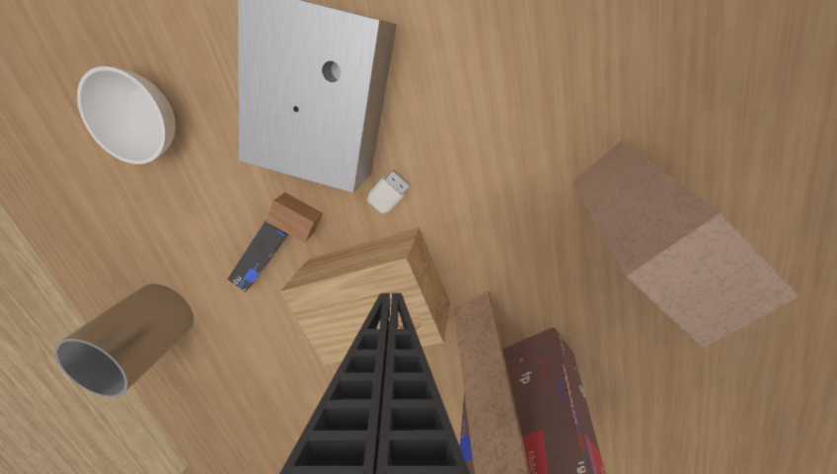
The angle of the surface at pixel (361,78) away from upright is 90 degrees.
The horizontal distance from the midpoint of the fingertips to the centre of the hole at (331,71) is 11 centimetres.
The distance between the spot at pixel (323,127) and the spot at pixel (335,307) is 17 centimetres.
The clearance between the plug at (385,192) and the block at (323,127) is 1 centimetre.
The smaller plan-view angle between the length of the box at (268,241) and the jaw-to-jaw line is 51 degrees.
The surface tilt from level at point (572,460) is 90 degrees.
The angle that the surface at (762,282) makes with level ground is 0 degrees.
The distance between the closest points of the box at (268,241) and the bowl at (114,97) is 11 centimetres.
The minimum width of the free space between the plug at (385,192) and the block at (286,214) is 6 centimetres.
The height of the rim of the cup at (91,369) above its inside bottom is 10 centimetres.
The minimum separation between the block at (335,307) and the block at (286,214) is 3 centimetres.
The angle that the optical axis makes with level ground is 62 degrees.
